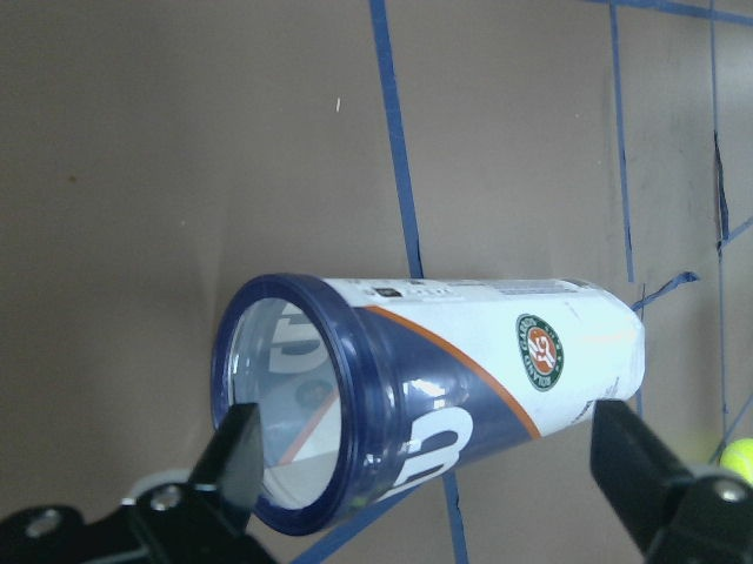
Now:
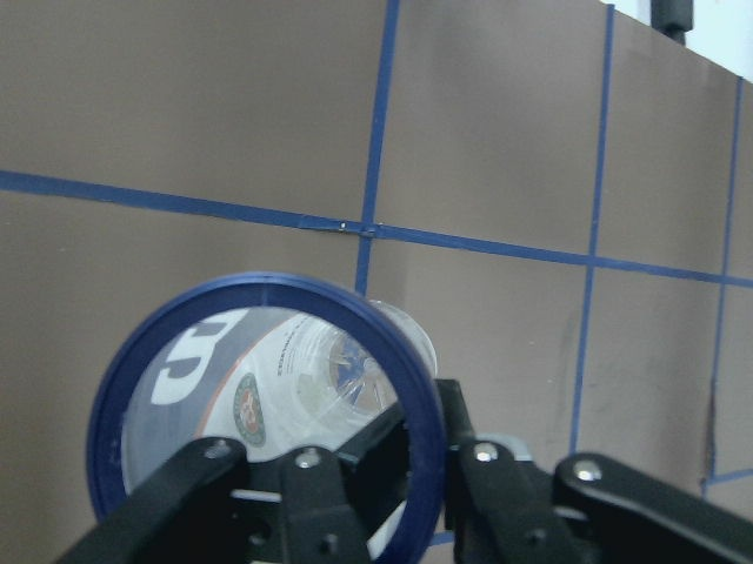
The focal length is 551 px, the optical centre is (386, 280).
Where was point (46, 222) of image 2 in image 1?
out of view
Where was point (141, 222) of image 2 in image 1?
out of view
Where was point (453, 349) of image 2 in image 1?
[506, 137]
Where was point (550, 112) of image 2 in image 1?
out of view
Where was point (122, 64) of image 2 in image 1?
out of view
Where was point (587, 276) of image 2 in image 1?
[612, 18]
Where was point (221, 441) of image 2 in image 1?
moved
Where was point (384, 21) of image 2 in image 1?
out of view
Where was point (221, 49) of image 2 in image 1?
out of view
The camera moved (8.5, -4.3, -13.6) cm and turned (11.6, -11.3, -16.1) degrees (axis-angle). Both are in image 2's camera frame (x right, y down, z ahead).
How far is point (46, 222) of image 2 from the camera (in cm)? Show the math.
In image 1: out of view, so can't triangulate
Depth by eye ≈ 28.4 cm
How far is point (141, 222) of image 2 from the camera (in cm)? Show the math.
In image 1: out of view, so can't triangulate
Depth by eye ≈ 30.8 cm
